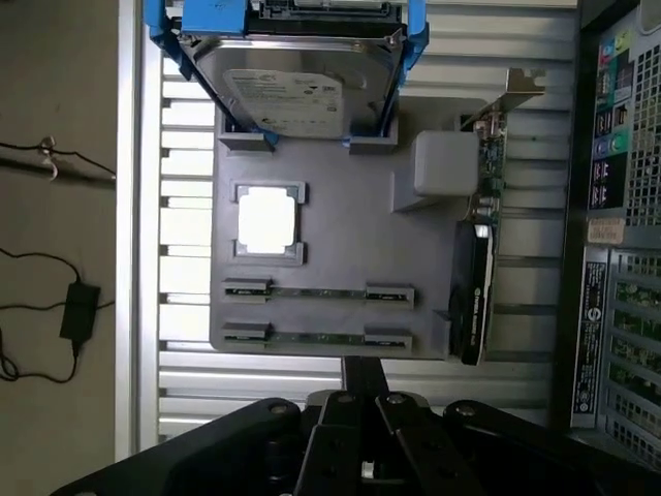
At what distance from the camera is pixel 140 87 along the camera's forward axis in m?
0.33

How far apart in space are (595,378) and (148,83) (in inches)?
16.81

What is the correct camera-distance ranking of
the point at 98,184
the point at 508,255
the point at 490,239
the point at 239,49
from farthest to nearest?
the point at 98,184
the point at 508,255
the point at 490,239
the point at 239,49

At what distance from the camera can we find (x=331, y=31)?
170 millimetres

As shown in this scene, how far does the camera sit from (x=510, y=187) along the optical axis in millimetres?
328

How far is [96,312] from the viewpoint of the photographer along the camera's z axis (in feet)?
3.96

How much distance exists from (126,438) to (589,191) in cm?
42.0

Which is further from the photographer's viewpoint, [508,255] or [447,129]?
[508,255]

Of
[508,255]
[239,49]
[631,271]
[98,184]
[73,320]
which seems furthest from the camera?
[73,320]

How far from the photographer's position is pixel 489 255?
24.5cm

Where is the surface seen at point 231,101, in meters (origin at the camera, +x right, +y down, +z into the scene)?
(-0.059, -0.092, 0.246)

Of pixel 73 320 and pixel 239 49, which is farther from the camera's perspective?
pixel 73 320

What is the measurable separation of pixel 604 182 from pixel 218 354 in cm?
32.3

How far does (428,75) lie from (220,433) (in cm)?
31.3

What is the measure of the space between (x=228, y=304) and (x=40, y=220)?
1.18 meters

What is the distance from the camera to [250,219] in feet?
1.01

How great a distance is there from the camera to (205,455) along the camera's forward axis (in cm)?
8.4

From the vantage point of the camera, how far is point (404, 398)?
0.371 ft

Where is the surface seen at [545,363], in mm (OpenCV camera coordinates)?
(178, 91, 332)

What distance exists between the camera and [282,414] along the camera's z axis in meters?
0.10

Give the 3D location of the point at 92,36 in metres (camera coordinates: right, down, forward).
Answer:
(-0.687, -0.626, 1.164)

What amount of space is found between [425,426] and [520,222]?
277 millimetres

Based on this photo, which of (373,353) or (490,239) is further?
(373,353)
